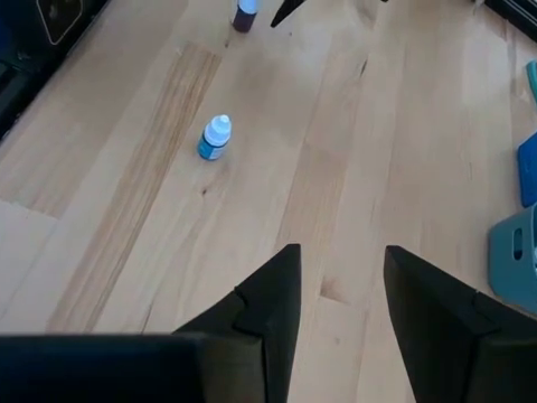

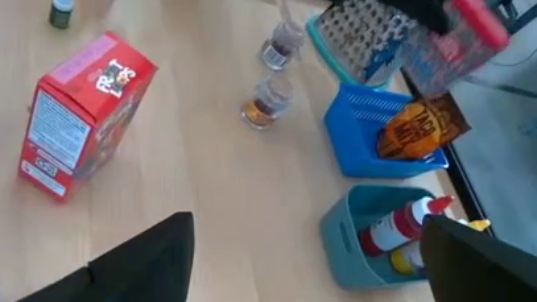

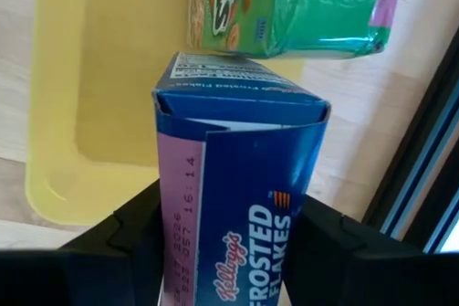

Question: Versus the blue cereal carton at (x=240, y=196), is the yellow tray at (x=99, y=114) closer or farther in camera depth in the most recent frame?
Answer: farther

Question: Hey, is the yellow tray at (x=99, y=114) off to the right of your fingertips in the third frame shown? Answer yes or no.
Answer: no

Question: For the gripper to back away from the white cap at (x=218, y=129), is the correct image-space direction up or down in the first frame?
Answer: down

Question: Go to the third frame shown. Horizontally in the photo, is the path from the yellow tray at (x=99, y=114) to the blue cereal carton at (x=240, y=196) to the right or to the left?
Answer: right

